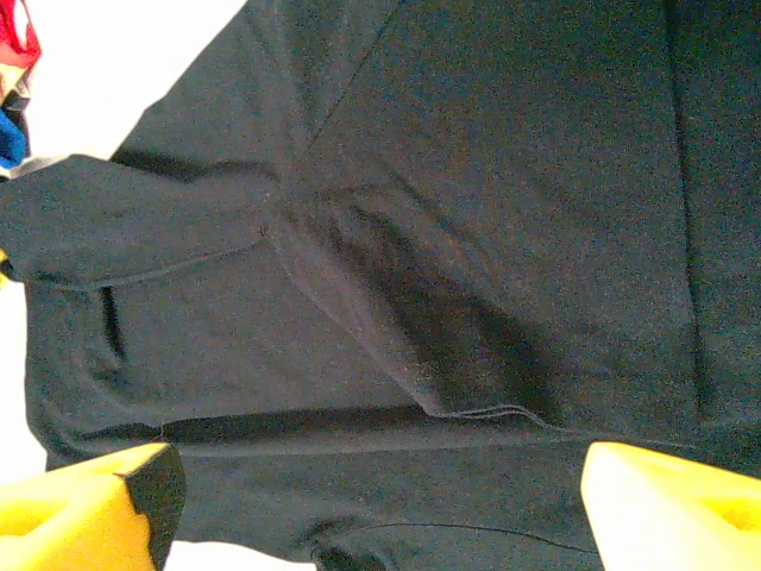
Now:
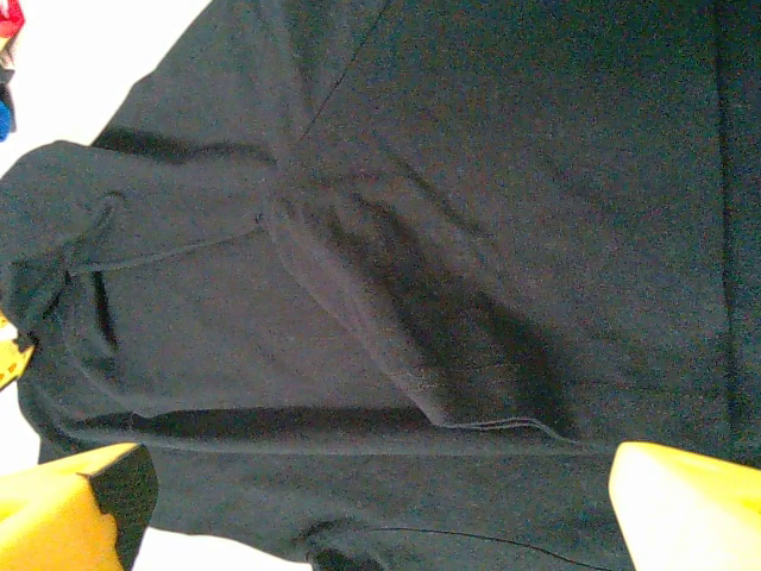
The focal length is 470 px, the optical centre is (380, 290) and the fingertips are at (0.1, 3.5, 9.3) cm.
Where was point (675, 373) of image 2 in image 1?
[648, 361]
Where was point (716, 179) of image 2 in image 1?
[676, 180]
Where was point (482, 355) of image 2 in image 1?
[472, 349]
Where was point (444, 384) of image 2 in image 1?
[437, 377]
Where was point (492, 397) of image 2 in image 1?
[482, 388]
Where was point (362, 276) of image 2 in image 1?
[360, 281]
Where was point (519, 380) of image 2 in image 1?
[506, 371]
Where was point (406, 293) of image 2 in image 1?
[401, 295]
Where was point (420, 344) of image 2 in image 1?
[415, 341]
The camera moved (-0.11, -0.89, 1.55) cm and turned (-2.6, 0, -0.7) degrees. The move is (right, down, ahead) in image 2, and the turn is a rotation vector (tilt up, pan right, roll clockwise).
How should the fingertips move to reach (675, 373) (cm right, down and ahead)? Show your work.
Same point in image 1: (648, 361)
Lens distortion: small
Without the rotation = (648, 361) rotated by (2.6, 0, 0.7) degrees = (646, 343)
Shift in y = 343 - 373 = -30 px
Pixels from centre = 343 - 290 = 53 px
Depth = (focal length * move down - pixels from centre * move ahead) / shift = (470 * (-0.89) - 53 * 1.55) / (-30) = (-418.3 - 82.15) / (-30) = -500.45 / (-30) = 16.7 cm
Right of the camera = (x - centre x) * depth / focal length = (675 - 380) * 16.7 / 470 = 10.5 cm
Down from the camera = (y - centre y) * depth / focal length = (373 - 290) * 16.7 / 470 = 2.9 cm
Offset = (right, down, depth) - fingertips = (10.5, 2.9, 16.7) - (0.1, 3.5, 9.3) = (10.4, -0.6, 7.4) cm
Would the fingertips close on that exact spot? no
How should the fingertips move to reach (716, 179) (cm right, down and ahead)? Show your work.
Same point in image 1: (676, 180)
Lens distortion: small
Without the rotation = (676, 180) rotated by (2.6, 0, 0.7) degrees = (681, 161)
Shift in x = 681 - 716 = -35 px
Pixels from centre = 681 - 380 = 301 px
Depth = (focal length * move right - pixels from centre * move ahead) / shift = (470 * (-0.11) - 301 * 1.55) / (-35) = (-51.7 - 466.55) / (-35) = -518.25 / (-35) = 14.8 cm
Right of the camera ~ 10.7 cm
Down from the camera ~ -3.6 cm
Offset = (right, down, depth) - fingertips = (10.7, -3.6, 14.8) - (0.1, 3.5, 9.3) = (10.6, -7.1, 5.5) cm
Would the fingertips close on that exact spot? no
